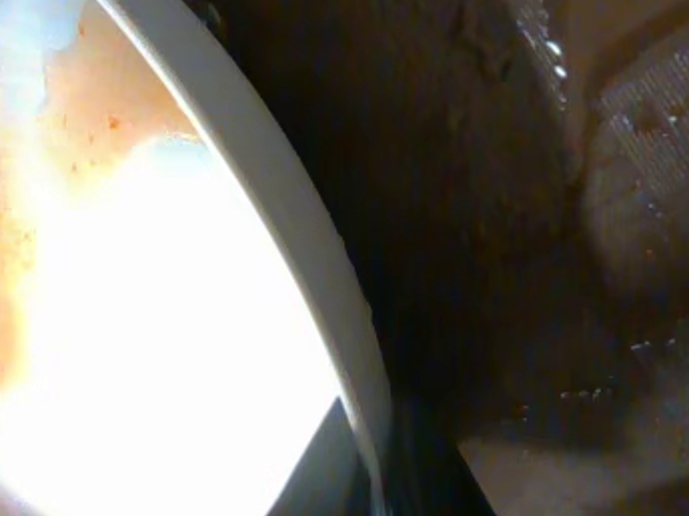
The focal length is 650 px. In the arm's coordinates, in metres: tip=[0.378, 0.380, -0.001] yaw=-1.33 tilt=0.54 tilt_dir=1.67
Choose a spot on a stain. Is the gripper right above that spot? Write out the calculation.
Stain: pixel (77, 87)
Going straight down, the gripper lands at: (409, 389)
Offset right in the image ~ -0.061 m
Offset up in the image ~ 0.043 m
Image right, in the arm's axes = (cos(yaw), sin(yaw)) = (cos(-1.33), sin(-1.33)) = (0.238, -0.971)
Image up, in the arm's axes = (-sin(yaw), cos(yaw)) = (0.971, 0.238)
Move = offset right * image right + offset up * image up = -0.061 * (0.238, -0.971) + 0.043 * (0.971, 0.238) = (0.027, 0.069) m
Target = tip + move = (0.378, 0.380) + (0.027, 0.069) = (0.405, 0.449) m
Length of the move = sqrt(0.027**2 + 0.069**2) = 0.074 m
Lined up (within 0.02 m)? 0.074 >= 0.02, so no
